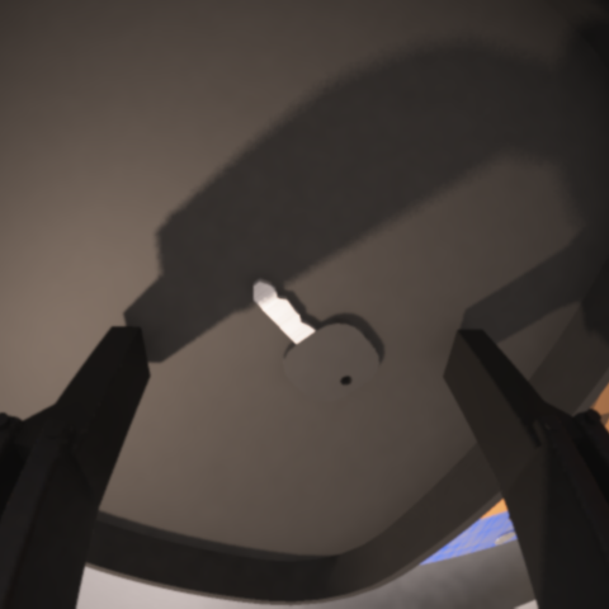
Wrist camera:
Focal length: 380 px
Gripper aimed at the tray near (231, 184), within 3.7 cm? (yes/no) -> No
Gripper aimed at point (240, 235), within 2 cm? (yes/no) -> No
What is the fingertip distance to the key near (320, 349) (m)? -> ~0.006 m
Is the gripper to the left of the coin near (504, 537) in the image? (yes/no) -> Yes
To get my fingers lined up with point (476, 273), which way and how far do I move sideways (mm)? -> Right by 54 mm
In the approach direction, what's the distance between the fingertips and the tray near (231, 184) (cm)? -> ~0.5 cm
